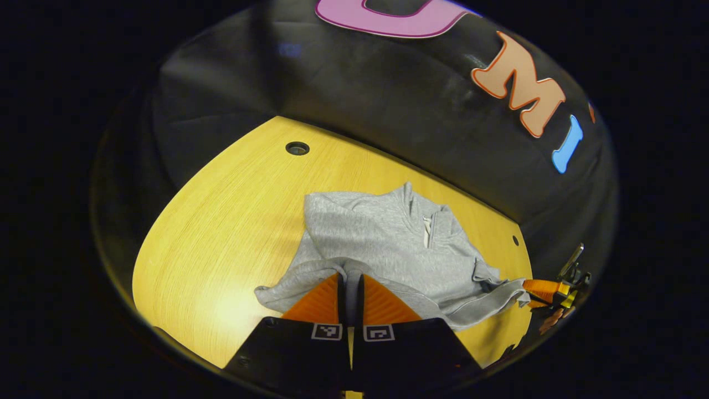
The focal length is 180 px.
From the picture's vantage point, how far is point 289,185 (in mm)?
298

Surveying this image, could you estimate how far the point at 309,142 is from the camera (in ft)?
1.295

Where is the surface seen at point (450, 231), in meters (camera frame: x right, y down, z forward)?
(0.192, 0.065, 0.312)

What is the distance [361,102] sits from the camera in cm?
31.1

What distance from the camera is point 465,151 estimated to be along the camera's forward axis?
0.349 metres

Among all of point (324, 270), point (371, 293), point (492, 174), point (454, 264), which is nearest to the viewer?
point (371, 293)

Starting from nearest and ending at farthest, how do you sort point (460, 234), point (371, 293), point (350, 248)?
1. point (371, 293)
2. point (350, 248)
3. point (460, 234)

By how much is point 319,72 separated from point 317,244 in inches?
13.98

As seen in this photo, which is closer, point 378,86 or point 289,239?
point 289,239

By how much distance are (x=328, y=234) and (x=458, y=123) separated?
36.4cm

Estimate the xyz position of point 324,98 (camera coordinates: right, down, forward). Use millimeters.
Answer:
(-65, -255, 319)

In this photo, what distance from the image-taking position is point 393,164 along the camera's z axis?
443 mm

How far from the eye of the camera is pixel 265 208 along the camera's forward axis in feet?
0.832

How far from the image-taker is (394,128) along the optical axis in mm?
358

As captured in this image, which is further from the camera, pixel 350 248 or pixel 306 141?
pixel 306 141

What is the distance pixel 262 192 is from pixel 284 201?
0.146 feet

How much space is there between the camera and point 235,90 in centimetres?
26.3

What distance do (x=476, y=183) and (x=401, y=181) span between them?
243mm

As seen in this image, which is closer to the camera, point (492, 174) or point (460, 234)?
point (460, 234)

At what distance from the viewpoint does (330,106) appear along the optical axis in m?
0.338

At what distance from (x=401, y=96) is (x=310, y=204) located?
0.291 m

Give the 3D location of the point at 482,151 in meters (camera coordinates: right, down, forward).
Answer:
(0.311, -0.142, 0.330)

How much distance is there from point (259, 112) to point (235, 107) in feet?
0.231
